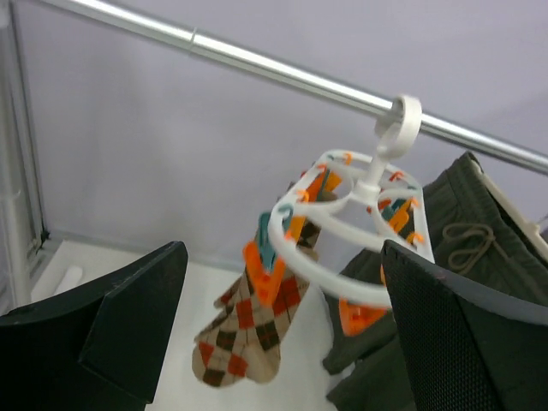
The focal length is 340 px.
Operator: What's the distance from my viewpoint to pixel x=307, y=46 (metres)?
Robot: 0.532
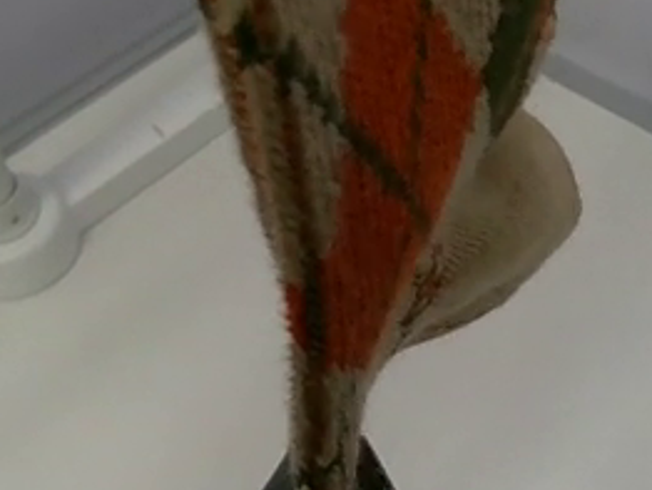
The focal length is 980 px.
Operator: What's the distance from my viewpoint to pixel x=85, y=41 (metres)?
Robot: 0.618
